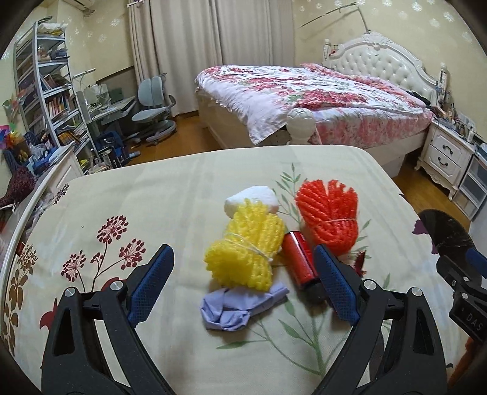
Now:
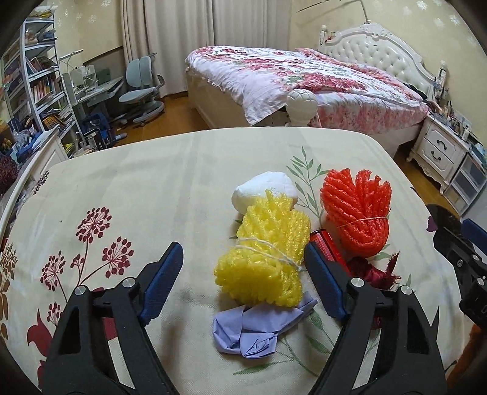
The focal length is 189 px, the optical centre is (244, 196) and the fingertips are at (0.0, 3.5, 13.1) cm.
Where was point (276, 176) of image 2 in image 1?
[260, 188]
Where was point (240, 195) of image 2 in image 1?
[230, 204]
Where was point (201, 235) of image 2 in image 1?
[199, 237]
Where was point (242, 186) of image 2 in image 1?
[232, 197]
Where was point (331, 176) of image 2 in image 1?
[303, 187]
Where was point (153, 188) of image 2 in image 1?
[162, 201]
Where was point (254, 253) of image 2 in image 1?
[229, 243]
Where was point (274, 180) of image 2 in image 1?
[257, 191]
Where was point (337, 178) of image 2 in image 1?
[307, 188]
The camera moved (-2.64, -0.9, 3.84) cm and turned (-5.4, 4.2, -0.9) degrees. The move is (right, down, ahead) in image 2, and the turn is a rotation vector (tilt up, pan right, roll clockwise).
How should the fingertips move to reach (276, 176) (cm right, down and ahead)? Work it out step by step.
In image 1: (260, 188)
Lens distortion: small
Without the rotation = (260, 188) rotated by (5.4, -4.2, 0.9) degrees = (246, 170)
Parallax in x = 246 − 276 = -30 px
Pixels from centre = 246 − 244 = 2 px
Depth = (focal length × move right − pixels from centre × move ahead) / parallax = (189 × (-2.64) − 2 × 3.84) / (-30) = (-498.96 − 7.68) / (-30) = -506.64 / (-30) = 16.9 cm
Right of the camera = (x − centre x) × depth / focal length = (276 − 244) × 16.9 / 189 = 2.9 cm
Down from the camera = (y − centre y) × depth / focal length = (176 − 196) × 16.9 / 189 = -1.8 cm
From the fingertips = (right, down, depth) − fingertips = (2.9, -1.8, 16.9) − (0.0, 3.5, 13.1) = (2.9, -5.3, 3.8) cm
Is that point where the fingertips would close? no
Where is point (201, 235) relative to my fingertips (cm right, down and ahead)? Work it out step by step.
In image 1: (199, 237)
Lens distortion: small
Without the rotation = (199, 237) rotated by (5.4, -4.2, 0.9) degrees = (184, 218)
Parallax in x = 184 − 201 = -17 px
Pixels from centre = 184 − 244 = -60 px
Depth = (focal length × move right − pixels from centre × move ahead) / parallax = (189 × (-2.64) − (-60) × 3.84) / (-17) = (-498.96 − (-230.4)) / (-17) = -268.56 / (-17) = 15.8 cm
Right of the camera ≈ -3.8 cm
Down from the camera ≈ 3.4 cm
From the fingertips = (right, down, depth) − fingertips = (-3.8, 3.4, 15.8) − (0.0, 3.5, 13.1) = (-3.8, -0.1, 2.7) cm
Is that point where the fingertips would close? no
